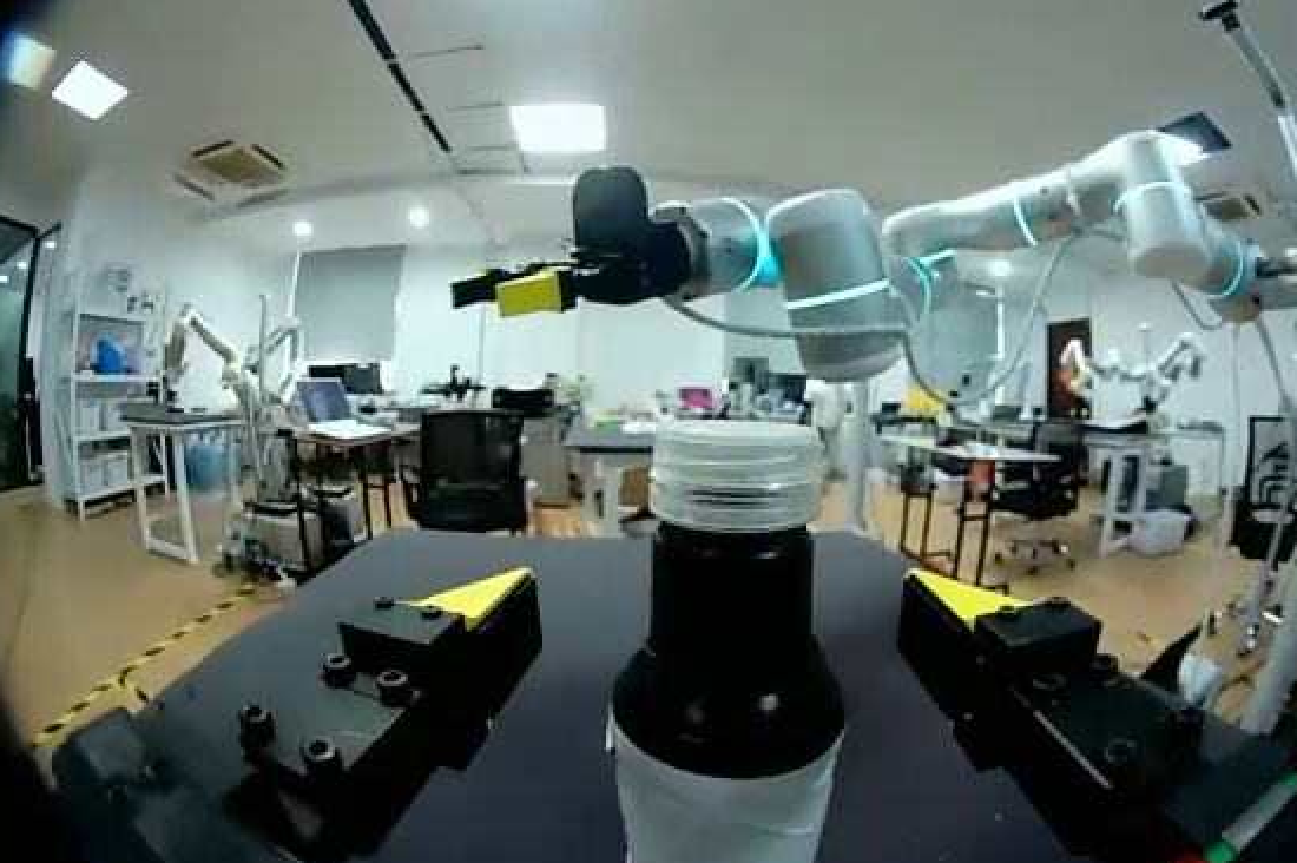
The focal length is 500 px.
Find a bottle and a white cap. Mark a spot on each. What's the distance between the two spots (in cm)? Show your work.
Bottle: pixel (727, 713), depth ~ 8.8 cm
White cap: pixel (722, 475), depth ~ 9.5 cm
Gap in the image plane ~ 5.1 cm
Depth gap = 9.5 - 8.8 = 0.7 cm
Total distance = sqrt(gap in the image plane**2 + depth gap**2) = sqrt(5.1**2 + 0.7**2) = 5.1 cm
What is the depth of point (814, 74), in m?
1.82
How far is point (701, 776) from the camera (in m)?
0.08
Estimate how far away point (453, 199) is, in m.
2.67
